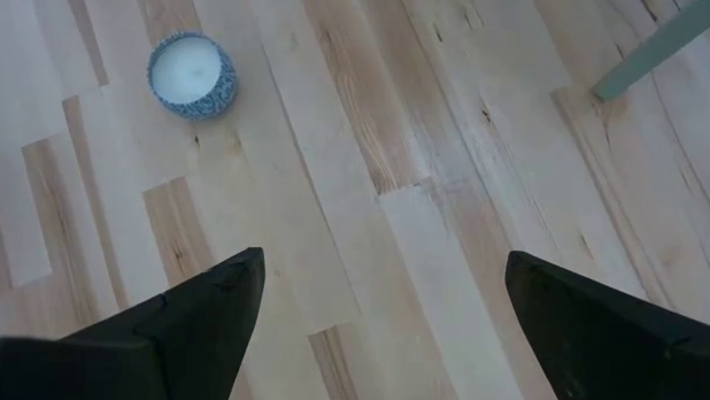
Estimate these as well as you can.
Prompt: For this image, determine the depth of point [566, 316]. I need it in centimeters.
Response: about 8.1 cm

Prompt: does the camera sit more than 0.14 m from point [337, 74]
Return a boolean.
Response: true

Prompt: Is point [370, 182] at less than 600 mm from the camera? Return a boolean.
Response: true

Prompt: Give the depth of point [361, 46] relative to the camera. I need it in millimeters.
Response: about 307 mm

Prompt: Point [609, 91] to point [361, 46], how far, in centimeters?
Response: about 19.4 cm

